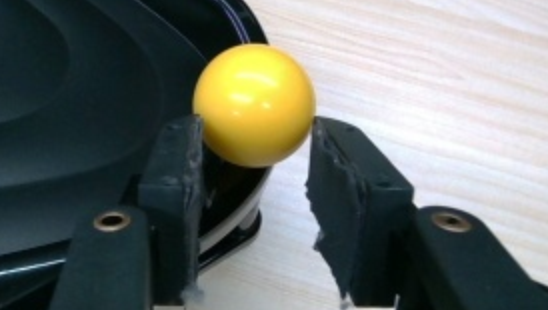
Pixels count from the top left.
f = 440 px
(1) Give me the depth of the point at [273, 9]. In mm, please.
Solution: around 296mm
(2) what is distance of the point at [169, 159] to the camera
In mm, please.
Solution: around 82mm
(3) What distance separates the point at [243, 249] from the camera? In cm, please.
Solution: around 23.1cm
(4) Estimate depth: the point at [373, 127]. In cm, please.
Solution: around 27.0cm
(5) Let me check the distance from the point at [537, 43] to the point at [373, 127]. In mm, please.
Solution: around 135mm
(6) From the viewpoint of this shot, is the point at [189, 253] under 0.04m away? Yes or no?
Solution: no
